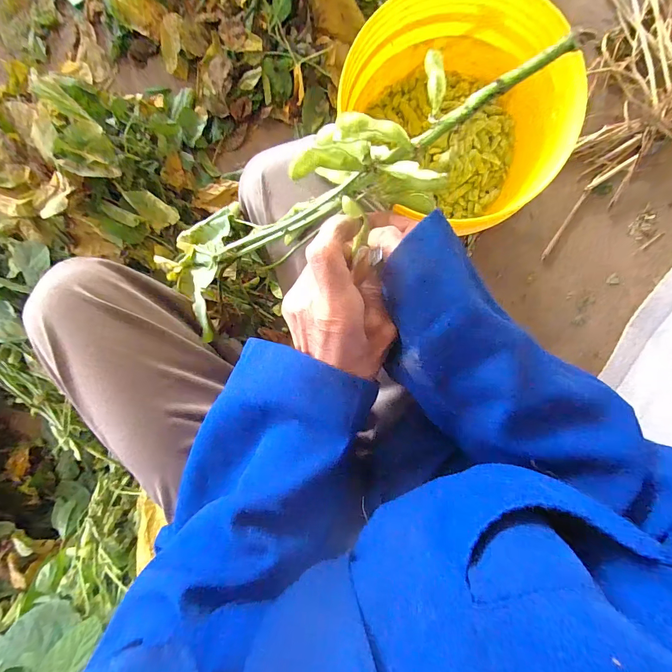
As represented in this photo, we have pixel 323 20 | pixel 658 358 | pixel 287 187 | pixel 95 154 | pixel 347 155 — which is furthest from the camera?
pixel 658 358

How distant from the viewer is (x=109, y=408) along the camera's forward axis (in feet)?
1.051

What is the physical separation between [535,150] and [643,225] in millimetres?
346

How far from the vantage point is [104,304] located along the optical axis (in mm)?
320

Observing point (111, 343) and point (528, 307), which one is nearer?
point (111, 343)

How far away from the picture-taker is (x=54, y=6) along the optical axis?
0.643 meters

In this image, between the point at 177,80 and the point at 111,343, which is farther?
the point at 177,80

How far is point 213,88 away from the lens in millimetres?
619

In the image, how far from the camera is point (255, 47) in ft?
1.940

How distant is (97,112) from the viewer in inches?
20.86

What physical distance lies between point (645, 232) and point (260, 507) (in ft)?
2.529

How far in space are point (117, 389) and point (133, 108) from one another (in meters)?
0.542

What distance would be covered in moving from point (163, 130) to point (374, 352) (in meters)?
0.571

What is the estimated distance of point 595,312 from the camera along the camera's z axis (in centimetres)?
64.3

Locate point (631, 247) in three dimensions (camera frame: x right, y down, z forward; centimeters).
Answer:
(52.4, -15.6, 63.7)

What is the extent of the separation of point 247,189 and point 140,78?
0.533 m

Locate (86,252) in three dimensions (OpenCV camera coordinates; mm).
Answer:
(-370, -124, 533)

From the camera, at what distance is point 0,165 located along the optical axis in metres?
0.503

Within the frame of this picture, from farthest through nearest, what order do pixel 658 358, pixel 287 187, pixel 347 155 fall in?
pixel 658 358, pixel 287 187, pixel 347 155

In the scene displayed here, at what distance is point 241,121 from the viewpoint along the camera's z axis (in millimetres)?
633

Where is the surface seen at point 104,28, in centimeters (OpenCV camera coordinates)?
(-40.5, -54.0, 62.9)

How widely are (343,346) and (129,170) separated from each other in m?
0.502

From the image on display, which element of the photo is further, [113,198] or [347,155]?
[113,198]
